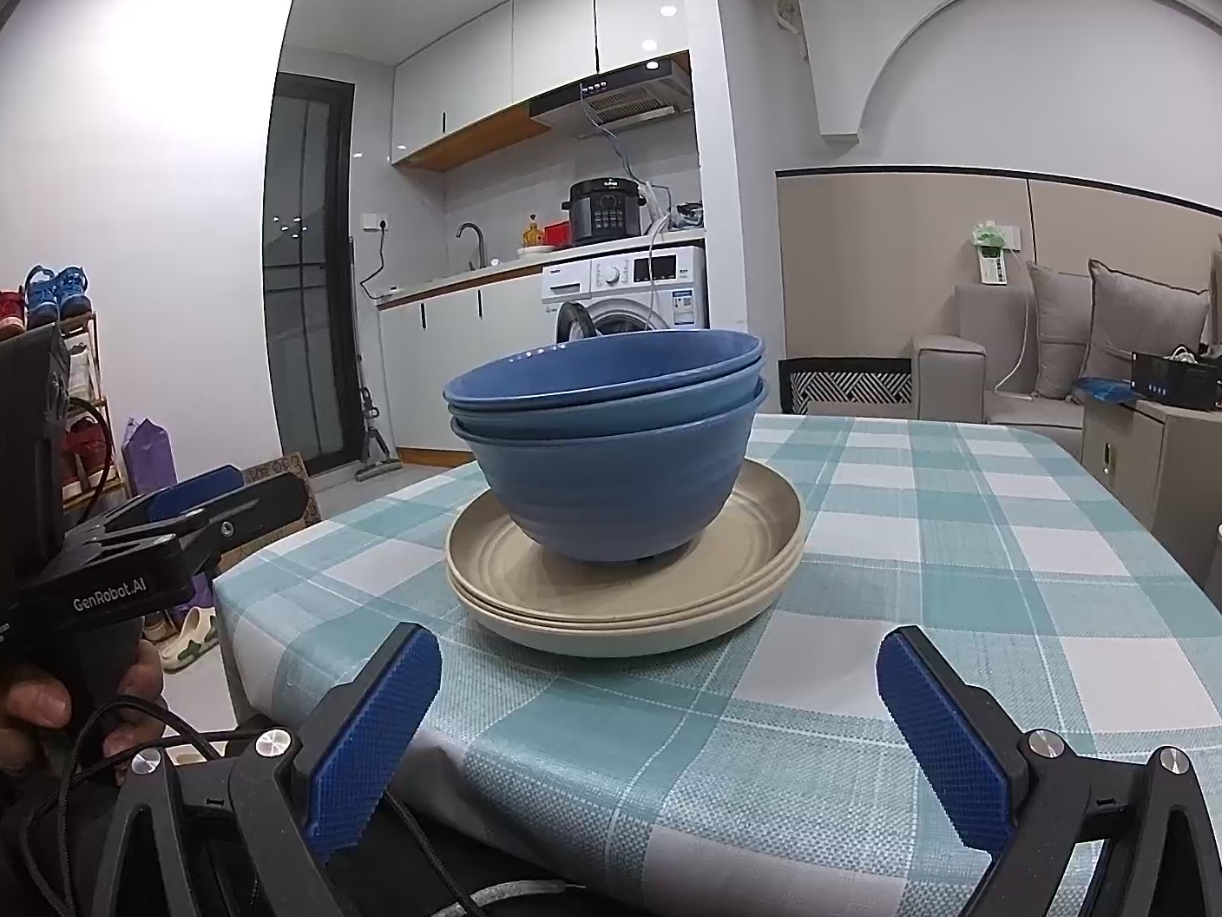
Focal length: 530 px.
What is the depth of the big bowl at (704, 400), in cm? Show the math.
True size ≈ 12.6 cm
Opposite edges: (469, 432), (756, 385)
Size in pixels = sqrt((756 - 469)^2 + (432 - 385)^2) = 291 px
Depth = focal length * true size / size in pixels = 530 * 12.6 / 291 = 22.9 cm
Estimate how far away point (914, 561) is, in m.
0.284
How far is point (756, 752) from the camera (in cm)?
15.8
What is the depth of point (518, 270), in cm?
194.3
